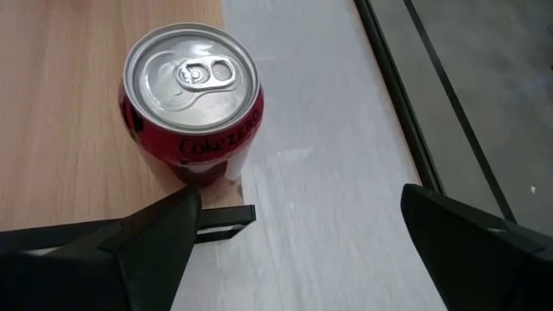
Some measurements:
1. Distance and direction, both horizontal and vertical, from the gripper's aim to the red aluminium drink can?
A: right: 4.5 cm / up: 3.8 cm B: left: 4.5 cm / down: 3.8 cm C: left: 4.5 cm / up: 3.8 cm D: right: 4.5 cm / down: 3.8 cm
C: left: 4.5 cm / up: 3.8 cm
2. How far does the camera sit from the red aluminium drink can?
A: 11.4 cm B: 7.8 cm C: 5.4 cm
A: 11.4 cm
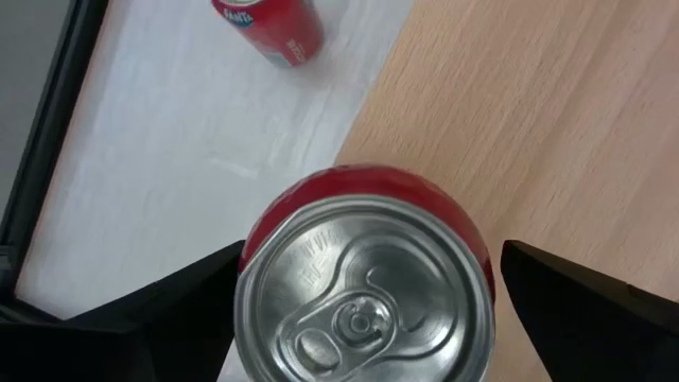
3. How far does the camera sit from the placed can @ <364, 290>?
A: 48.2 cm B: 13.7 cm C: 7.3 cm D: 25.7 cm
C: 7.3 cm
